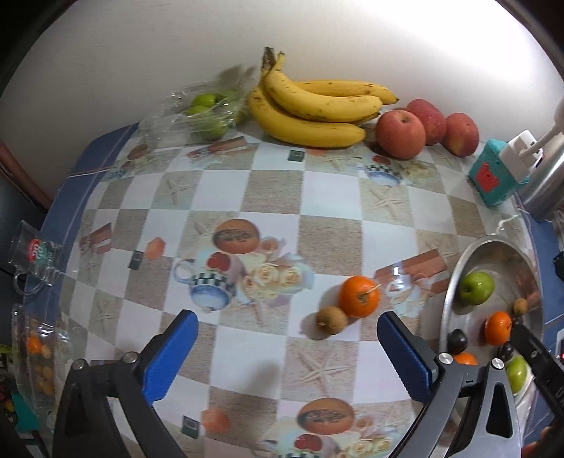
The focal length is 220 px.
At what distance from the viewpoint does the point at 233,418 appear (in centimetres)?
15.2

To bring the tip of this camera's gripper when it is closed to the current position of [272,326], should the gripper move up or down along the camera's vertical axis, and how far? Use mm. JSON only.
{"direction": "down", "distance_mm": 37}

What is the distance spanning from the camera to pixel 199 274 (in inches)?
8.36

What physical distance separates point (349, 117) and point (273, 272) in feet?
0.705

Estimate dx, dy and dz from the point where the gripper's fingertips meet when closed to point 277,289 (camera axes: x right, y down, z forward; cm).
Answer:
(-0.8, 0.4, 7.2)

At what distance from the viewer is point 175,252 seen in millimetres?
224

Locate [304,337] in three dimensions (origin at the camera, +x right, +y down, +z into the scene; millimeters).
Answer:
(16, 80, 183)

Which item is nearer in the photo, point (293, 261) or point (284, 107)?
point (293, 261)

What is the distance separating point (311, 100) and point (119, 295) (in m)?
0.342

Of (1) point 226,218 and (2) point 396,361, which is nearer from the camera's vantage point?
(2) point 396,361

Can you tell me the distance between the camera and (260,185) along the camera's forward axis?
0.248 meters

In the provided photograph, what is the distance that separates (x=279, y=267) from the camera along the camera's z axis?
211 millimetres

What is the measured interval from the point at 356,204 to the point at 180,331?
0.694 ft

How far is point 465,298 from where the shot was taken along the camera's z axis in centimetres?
16.4

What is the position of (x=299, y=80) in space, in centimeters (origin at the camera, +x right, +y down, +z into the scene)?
(2.3, -28.9, 29.2)

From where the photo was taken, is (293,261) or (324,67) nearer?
(293,261)

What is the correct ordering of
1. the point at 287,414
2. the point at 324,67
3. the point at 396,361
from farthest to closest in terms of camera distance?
the point at 324,67, the point at 287,414, the point at 396,361

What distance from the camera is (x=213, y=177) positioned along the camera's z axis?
0.259 metres

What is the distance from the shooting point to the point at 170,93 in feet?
0.994

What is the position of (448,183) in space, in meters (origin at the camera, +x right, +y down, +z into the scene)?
(0.238, -0.095, 0.241)

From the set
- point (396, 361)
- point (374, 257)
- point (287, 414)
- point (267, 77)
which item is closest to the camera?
point (396, 361)

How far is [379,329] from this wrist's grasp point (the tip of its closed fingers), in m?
0.058

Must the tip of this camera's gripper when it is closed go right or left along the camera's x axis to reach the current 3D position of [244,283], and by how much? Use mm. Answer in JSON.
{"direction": "left", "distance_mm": 40}

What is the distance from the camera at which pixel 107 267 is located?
222 millimetres

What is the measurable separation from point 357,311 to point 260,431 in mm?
146

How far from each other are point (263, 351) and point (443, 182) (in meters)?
0.317

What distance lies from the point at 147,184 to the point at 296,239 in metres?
0.238
